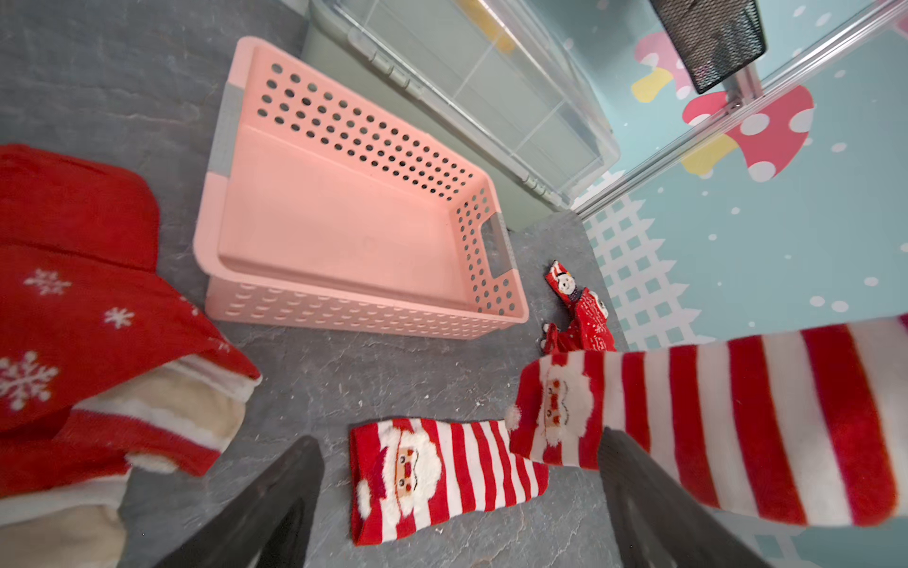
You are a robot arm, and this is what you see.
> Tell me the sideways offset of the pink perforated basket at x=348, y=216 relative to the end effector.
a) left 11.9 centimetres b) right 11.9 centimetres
a
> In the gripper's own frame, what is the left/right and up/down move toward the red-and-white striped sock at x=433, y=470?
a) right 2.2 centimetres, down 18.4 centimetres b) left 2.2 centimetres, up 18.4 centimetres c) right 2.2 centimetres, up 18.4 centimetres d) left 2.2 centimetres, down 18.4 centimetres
d
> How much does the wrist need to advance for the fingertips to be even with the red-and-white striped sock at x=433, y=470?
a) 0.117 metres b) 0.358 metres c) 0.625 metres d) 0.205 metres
a
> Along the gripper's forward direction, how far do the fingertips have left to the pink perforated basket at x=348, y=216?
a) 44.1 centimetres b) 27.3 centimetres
b
